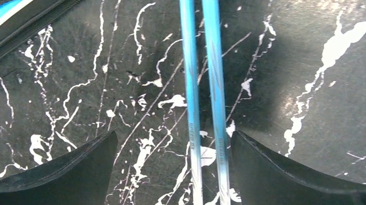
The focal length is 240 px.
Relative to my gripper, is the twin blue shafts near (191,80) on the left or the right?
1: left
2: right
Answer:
2
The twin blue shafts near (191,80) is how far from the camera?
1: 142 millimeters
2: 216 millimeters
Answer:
1
